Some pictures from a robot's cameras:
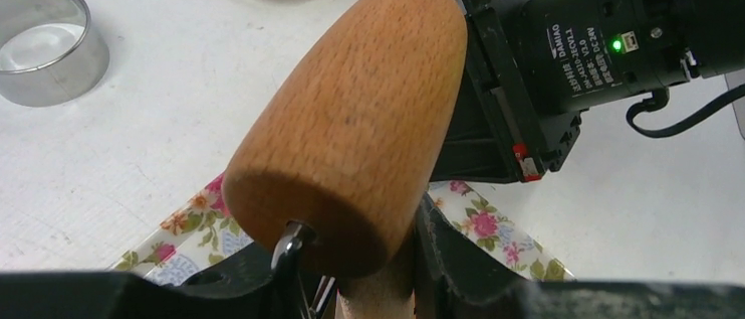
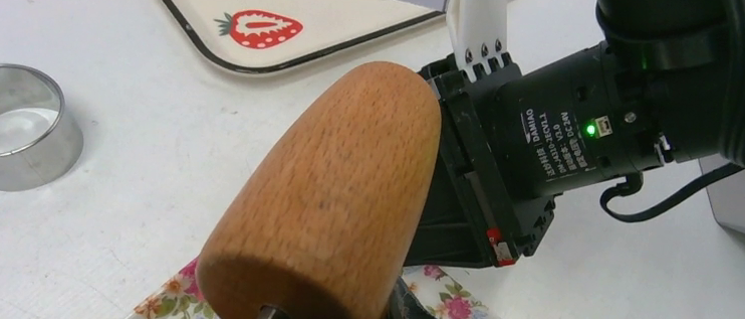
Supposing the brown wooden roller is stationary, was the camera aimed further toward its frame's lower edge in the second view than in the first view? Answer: no
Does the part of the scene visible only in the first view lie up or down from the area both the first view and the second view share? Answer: down
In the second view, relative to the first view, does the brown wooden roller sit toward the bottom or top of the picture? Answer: bottom
